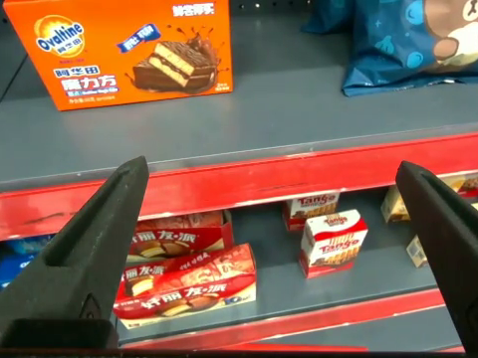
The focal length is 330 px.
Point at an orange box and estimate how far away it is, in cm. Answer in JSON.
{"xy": [125, 51], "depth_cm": 30.6}
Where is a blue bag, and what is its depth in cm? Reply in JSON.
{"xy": [428, 41], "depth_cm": 30.9}
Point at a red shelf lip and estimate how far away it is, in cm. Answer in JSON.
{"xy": [24, 213], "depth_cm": 27.0}
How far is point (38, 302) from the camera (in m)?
0.07
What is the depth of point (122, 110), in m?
0.34
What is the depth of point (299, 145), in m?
0.29
